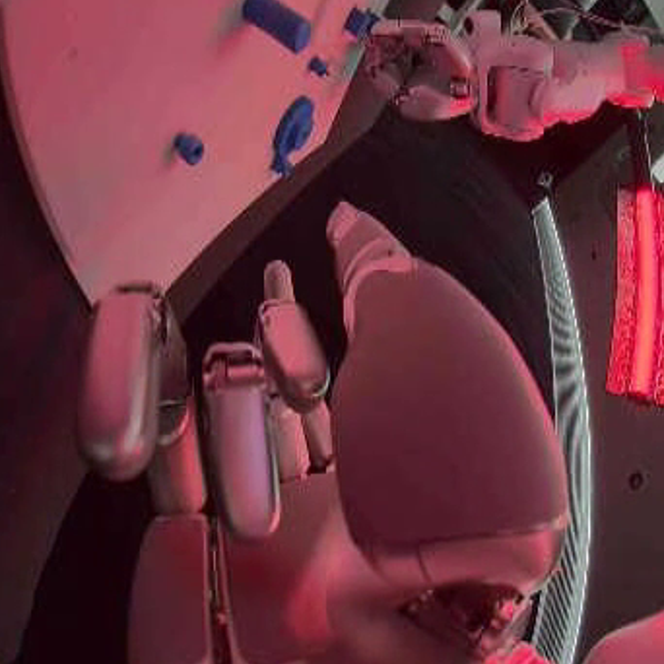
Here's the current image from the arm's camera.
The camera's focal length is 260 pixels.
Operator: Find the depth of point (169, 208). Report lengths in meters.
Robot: 0.162 m.
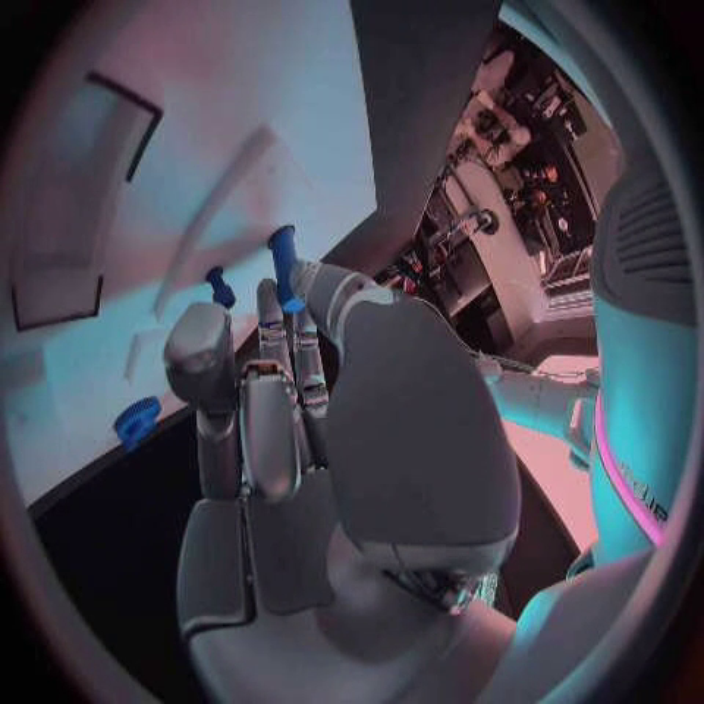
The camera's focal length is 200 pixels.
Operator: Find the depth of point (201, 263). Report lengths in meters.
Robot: 0.089 m.
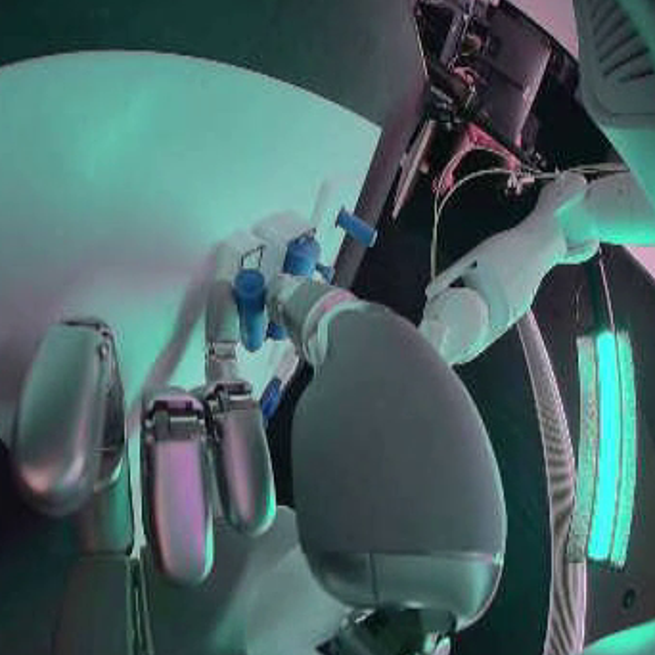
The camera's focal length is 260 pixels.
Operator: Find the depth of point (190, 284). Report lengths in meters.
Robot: 0.105 m.
